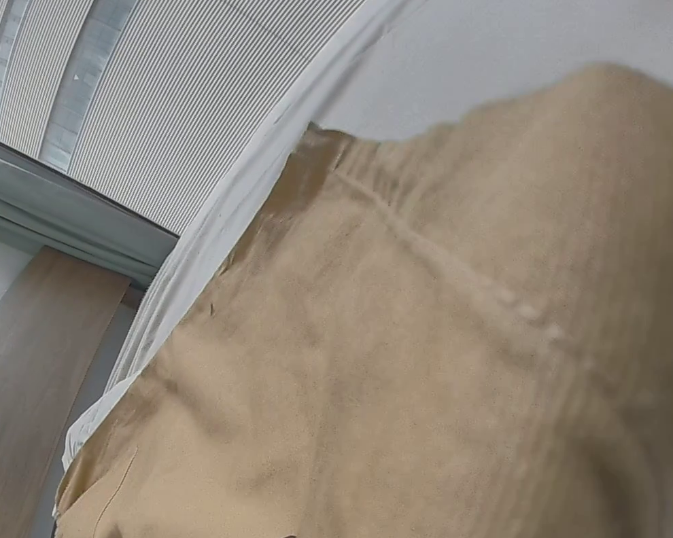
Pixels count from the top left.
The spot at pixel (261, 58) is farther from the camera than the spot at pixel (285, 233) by 83cm.
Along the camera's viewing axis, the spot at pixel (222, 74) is 102cm out.
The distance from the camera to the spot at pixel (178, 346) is 21cm.
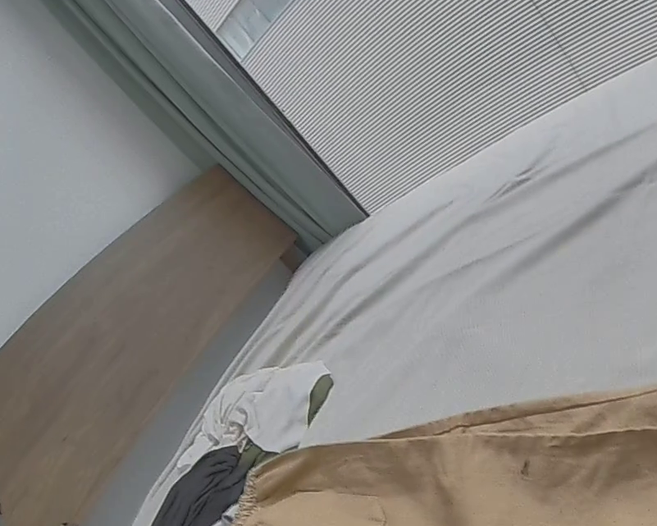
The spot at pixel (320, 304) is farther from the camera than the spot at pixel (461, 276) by 42cm.
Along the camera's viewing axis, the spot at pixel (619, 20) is 88cm out.
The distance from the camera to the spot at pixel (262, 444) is 58cm.
